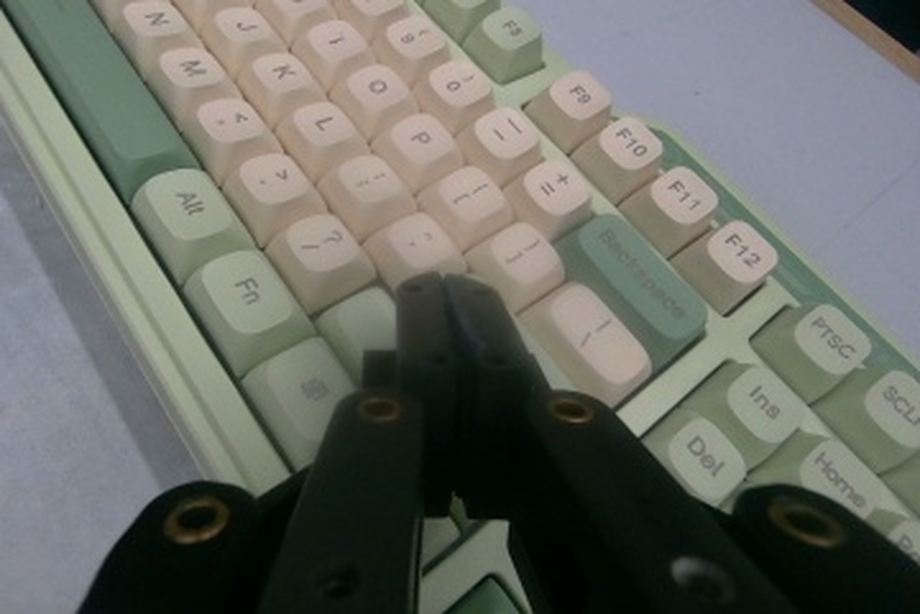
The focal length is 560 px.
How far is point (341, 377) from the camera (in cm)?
10.2
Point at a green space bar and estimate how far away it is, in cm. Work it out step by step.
Pixel: (134, 139)
Opposite edges: (66, 106), (128, 66)
Size in the image = √((128 − 66)² + (106 − 66)²) = 74 px
Actual size ≈ 1.7 cm
Distance = focal length × actual size / size in the image = 560 × 1.7 / 74 = 12.9 cm
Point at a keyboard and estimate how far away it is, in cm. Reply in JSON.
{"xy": [292, 152], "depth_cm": 12.9}
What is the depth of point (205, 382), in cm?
10.3
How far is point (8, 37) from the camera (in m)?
0.13
